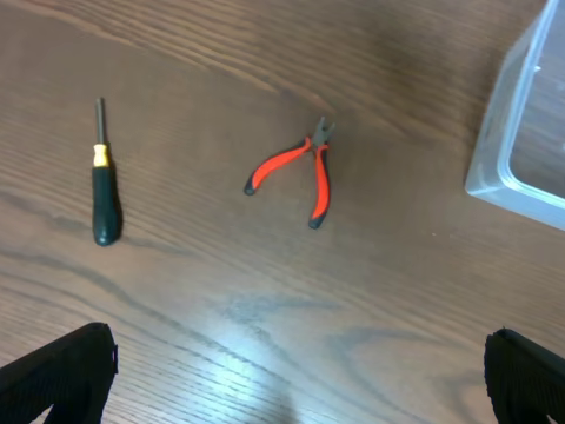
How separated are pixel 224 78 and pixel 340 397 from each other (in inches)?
13.13

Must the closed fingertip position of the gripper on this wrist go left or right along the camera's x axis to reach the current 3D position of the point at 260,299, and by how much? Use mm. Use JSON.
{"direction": "left", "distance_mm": 24}

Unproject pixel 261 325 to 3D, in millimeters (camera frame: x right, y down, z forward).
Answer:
(-19, 108, 365)

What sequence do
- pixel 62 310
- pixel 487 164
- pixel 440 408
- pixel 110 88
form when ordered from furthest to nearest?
pixel 110 88, pixel 62 310, pixel 440 408, pixel 487 164

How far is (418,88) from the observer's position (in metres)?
0.38

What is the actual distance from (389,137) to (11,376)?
36.2 cm

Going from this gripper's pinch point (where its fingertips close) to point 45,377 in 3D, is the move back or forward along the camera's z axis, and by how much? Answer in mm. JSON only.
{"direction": "back", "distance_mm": 22}

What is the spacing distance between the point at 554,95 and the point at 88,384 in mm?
460

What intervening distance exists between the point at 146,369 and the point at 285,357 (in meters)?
0.13

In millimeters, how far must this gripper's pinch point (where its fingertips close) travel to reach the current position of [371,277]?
283

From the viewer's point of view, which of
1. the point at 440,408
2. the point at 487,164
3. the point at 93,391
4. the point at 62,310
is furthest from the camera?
the point at 62,310

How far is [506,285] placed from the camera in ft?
1.17

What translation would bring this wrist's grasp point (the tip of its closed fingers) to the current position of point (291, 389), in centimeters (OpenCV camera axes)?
(0.5, 13.2, 26.1)

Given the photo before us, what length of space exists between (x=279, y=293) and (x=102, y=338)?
0.920 feet

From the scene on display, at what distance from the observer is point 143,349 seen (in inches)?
14.49

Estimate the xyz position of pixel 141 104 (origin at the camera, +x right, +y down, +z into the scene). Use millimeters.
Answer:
(-144, -110, 398)

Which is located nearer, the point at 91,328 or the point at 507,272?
the point at 91,328

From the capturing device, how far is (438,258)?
362 millimetres

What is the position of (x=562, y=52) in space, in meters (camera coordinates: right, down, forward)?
(0.291, -0.166, 0.379)

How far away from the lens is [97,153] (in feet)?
1.25

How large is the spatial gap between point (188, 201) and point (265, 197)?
2.98 inches

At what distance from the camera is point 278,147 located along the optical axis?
1.261 feet

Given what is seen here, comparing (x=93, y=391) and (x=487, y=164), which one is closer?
(x=93, y=391)

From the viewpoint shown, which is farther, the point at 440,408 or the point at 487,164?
the point at 440,408

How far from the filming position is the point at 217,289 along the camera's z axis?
0.37 metres

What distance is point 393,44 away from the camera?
0.39 meters

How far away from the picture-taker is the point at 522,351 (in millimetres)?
79
